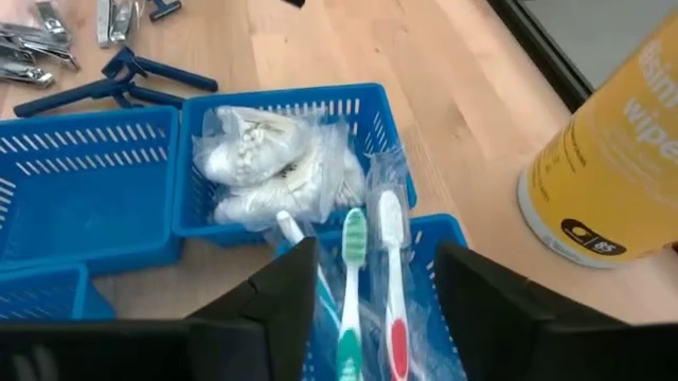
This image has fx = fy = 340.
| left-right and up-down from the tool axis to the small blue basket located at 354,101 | left: 0.1 cm, up: 2.7 cm |
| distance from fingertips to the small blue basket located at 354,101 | 18.3 cm |
